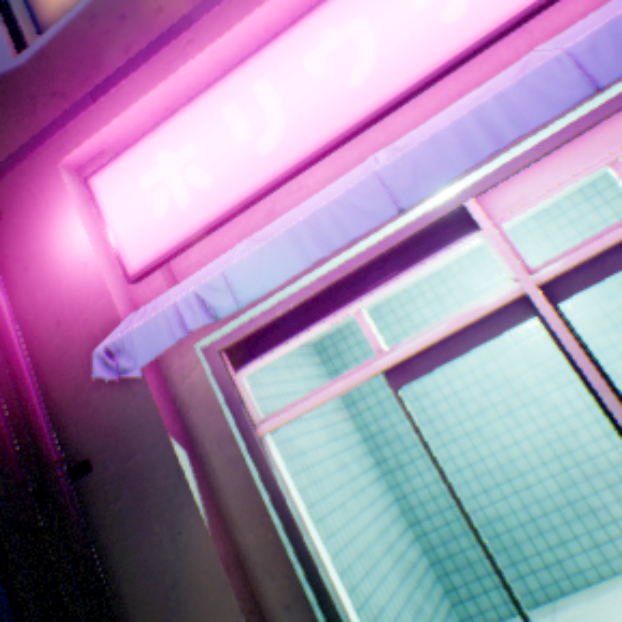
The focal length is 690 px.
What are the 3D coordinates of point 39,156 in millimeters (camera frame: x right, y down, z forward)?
(-2623, -1477, 6227)

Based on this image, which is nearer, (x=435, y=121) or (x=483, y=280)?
(x=435, y=121)

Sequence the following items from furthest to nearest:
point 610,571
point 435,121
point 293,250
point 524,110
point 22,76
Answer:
point 610,571 > point 22,76 > point 435,121 > point 293,250 > point 524,110

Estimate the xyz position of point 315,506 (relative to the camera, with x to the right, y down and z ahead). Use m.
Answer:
(-0.02, 1.62, 6.52)

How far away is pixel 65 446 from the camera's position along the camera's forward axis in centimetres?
600

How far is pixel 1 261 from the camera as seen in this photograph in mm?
6326

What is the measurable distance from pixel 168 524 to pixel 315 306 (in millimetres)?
2027

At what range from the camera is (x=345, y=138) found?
5.40 meters

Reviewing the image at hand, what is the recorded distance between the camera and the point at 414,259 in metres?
5.54

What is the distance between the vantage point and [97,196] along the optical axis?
6.09 metres

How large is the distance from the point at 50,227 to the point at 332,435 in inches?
145

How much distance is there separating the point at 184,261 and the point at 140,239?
0.52 m

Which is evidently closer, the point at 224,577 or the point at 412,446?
the point at 224,577

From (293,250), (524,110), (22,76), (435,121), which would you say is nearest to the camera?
(524,110)

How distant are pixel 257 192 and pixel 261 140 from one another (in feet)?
1.43

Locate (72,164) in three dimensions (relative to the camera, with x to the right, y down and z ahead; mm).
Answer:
(-2312, -1400, 6300)

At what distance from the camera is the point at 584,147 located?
5186 mm

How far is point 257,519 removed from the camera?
5.74m

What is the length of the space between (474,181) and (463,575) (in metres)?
4.70

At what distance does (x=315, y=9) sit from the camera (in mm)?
5452

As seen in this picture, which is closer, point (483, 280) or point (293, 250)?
point (293, 250)

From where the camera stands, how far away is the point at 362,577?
6.66 meters

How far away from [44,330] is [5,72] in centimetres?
273
